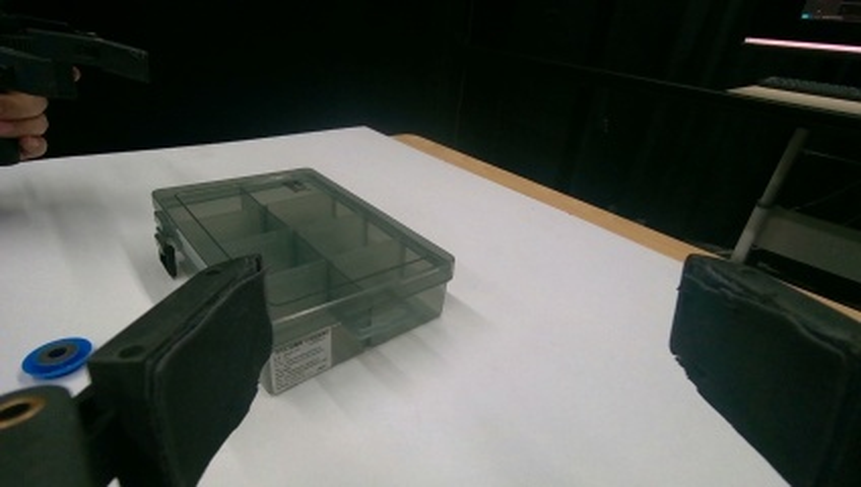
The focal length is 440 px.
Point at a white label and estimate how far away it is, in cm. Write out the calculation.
Position in the image: (299, 360)
Opposite edges: (272, 373), (330, 344)
Apparent size = √((330 − 272)² + (373 − 344)²) = 65 px
Actual size ≈ 3.3 cm
Depth = focal length × actual size ÷ apparent size = 440 × 3.3 ÷ 65 = 22.3 cm
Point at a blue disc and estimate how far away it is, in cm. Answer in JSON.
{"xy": [57, 358], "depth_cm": 23.1}
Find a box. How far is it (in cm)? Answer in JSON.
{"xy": [327, 317], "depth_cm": 23.1}
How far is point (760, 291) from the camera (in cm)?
7.2
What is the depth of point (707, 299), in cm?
7.9
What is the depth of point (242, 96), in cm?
81.1
